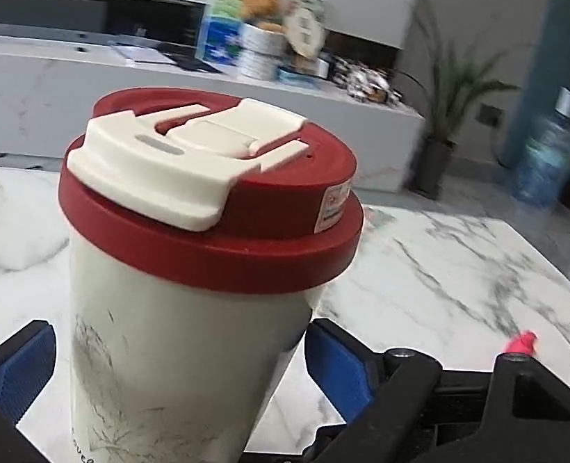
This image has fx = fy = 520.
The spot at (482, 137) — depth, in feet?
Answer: 8 feet
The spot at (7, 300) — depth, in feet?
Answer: 1 foot
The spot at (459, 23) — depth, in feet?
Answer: 7 feet
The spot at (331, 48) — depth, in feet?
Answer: 6 feet
